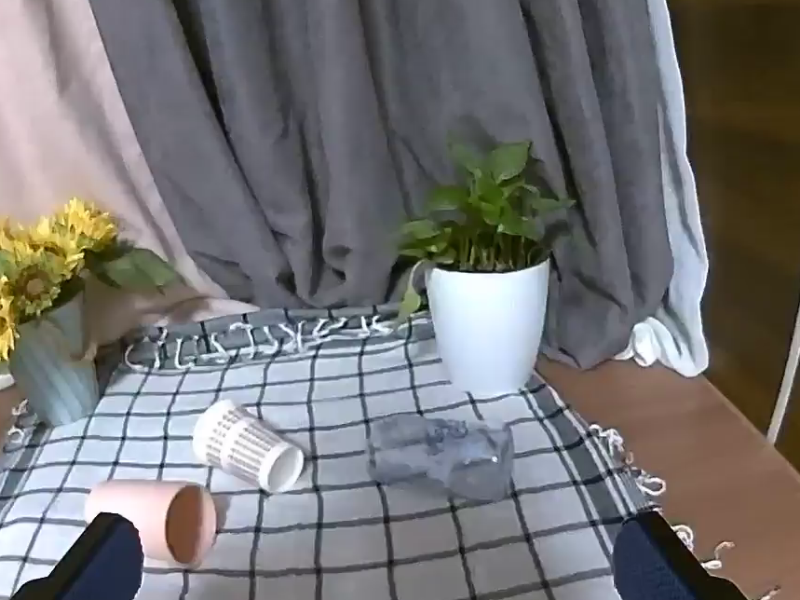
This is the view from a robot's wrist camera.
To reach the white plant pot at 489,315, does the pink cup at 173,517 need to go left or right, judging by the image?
Right.
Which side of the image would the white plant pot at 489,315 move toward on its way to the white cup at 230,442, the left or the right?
Left.
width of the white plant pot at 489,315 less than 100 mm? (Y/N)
N.
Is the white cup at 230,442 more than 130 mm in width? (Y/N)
N.
